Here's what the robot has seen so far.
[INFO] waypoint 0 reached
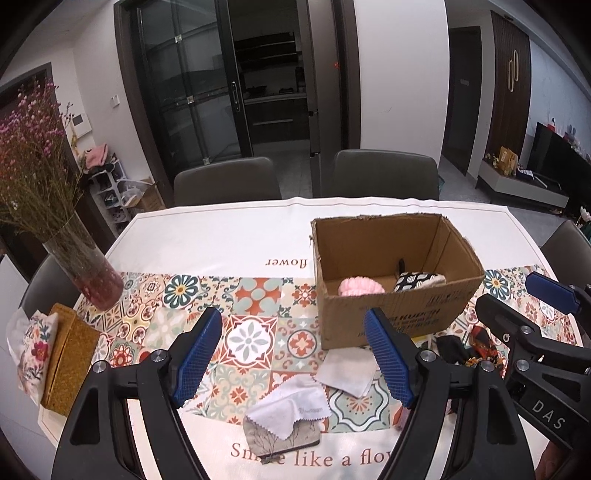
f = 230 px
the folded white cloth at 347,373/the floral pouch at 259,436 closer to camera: the floral pouch
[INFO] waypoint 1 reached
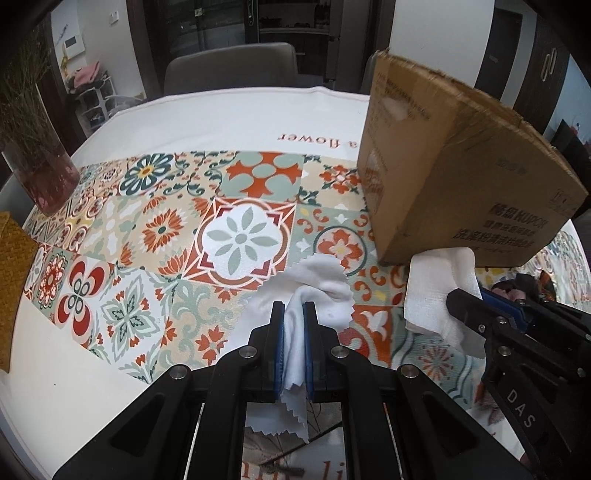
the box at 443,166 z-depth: 3.8 in
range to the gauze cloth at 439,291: 5.4 in
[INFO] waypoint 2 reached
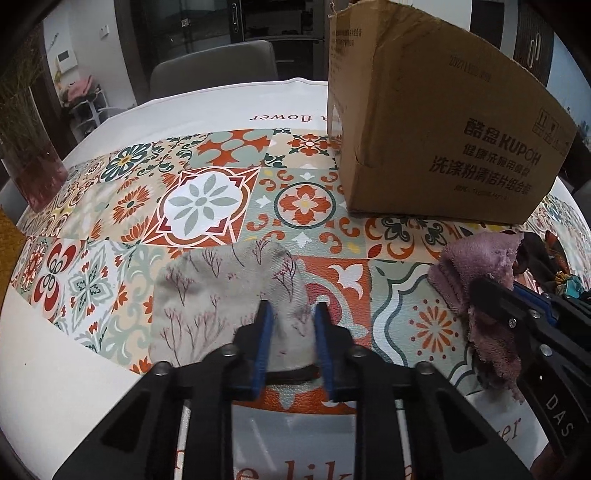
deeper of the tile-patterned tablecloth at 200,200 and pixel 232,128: pixel 232,128
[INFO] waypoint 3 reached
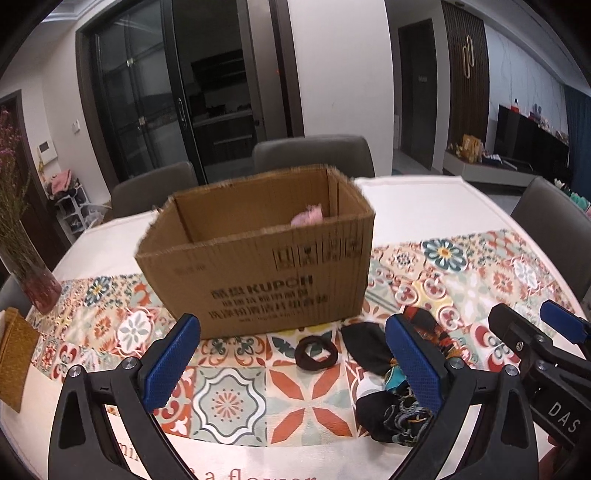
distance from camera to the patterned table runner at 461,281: 11.6 in
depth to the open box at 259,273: 8.2 in
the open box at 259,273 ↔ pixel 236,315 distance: 2.9 in
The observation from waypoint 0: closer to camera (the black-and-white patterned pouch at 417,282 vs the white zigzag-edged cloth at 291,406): the white zigzag-edged cloth
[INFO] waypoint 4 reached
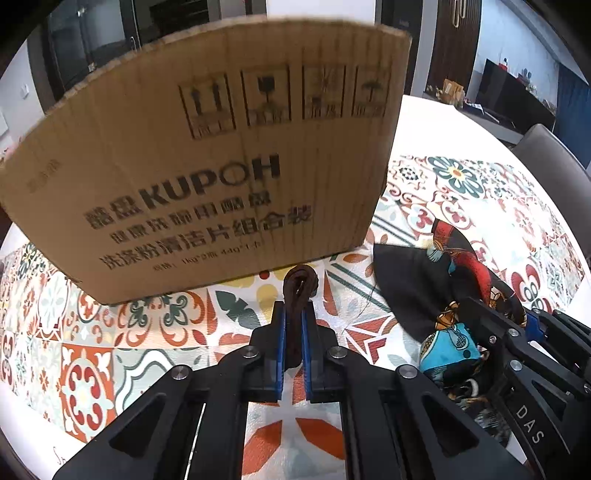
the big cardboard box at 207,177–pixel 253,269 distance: 3.3 in
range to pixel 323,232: 5.6 in
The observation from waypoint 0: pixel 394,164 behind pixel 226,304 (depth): 8.5 in
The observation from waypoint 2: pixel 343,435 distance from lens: 3.5 in
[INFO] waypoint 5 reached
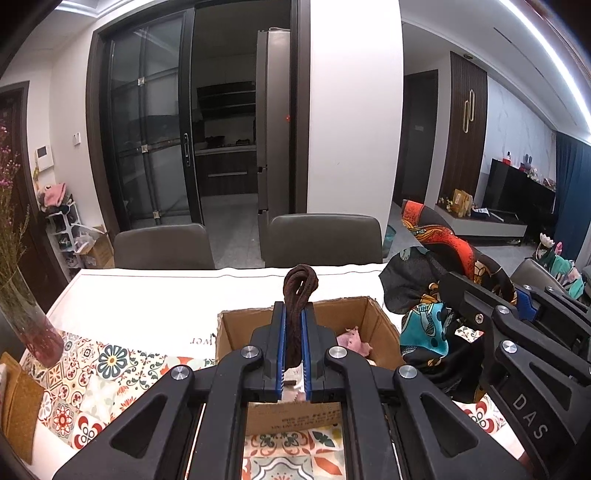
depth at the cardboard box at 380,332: 12.1 in
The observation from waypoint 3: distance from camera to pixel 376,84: 40.9 in
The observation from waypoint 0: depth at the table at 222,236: 22.9 in
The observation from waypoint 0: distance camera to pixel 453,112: 88.1 in
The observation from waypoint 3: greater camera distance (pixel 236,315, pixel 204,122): pixel 204,122
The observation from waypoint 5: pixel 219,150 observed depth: 114.0 in
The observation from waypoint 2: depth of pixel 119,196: 8.1 in
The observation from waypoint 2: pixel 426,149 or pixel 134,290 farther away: pixel 134,290
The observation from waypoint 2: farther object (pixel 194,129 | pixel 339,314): pixel 194,129
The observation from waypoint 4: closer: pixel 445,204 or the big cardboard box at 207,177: the big cardboard box at 207,177
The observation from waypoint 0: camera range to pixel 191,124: 53.2 in
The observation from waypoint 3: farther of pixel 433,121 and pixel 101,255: pixel 433,121
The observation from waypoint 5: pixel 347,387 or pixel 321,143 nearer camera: pixel 347,387
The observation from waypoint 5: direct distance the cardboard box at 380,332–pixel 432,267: 8.0 in
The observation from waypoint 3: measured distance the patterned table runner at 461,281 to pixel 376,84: 51.7 in
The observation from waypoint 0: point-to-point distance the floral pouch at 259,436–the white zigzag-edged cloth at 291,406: 2.8 in
